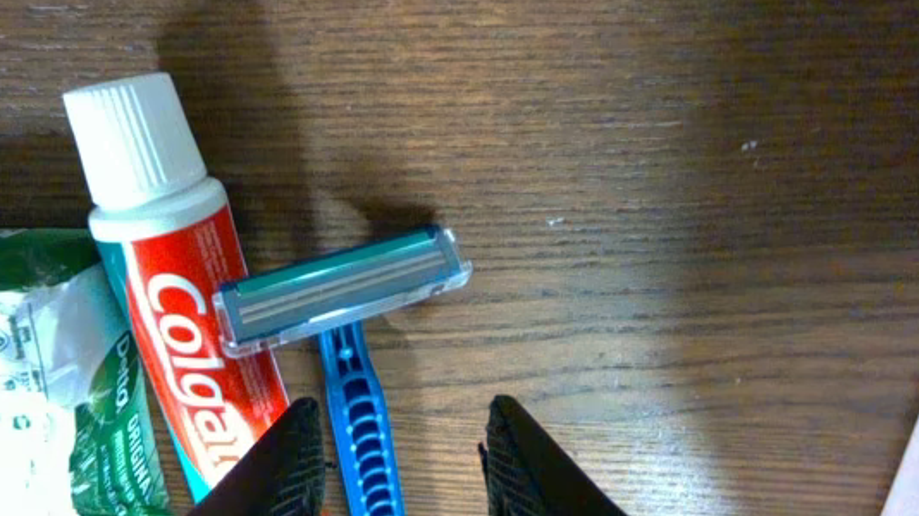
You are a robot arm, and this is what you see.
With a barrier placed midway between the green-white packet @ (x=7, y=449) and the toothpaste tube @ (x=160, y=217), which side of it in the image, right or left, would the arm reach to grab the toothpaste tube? right
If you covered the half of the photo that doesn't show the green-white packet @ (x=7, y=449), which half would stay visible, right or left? left
